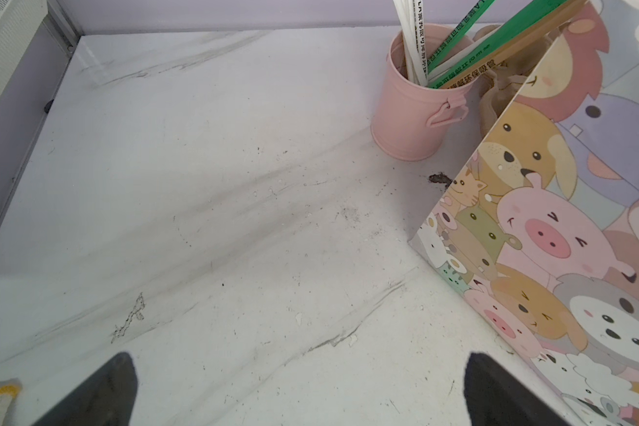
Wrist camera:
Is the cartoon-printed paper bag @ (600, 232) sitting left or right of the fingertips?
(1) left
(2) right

(2)

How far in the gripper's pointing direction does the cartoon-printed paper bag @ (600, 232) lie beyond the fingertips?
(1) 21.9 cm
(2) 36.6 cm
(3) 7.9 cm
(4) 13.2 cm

(3)

